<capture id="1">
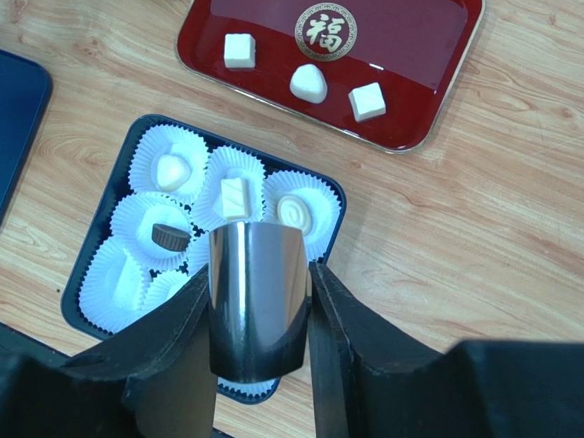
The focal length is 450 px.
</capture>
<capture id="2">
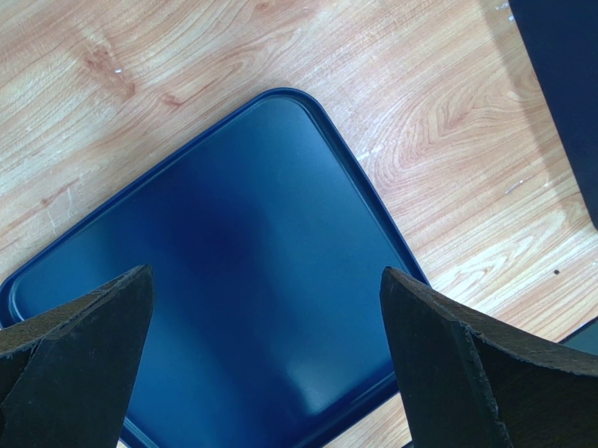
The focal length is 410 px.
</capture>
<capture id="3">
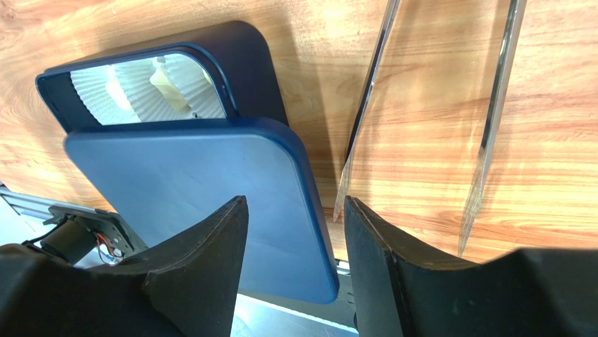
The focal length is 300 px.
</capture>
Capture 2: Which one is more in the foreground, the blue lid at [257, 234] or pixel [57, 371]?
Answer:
Pixel [57, 371].
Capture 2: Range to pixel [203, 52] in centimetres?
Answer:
18 centimetres.
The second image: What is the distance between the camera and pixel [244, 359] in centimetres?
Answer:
23 centimetres.
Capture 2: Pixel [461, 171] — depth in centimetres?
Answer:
23 centimetres.
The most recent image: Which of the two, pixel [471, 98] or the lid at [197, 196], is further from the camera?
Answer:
The lid at [197, 196].
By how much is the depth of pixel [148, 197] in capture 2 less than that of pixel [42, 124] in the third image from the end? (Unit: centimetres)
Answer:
23 centimetres.
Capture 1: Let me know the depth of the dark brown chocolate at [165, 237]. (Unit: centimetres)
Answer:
38 centimetres.
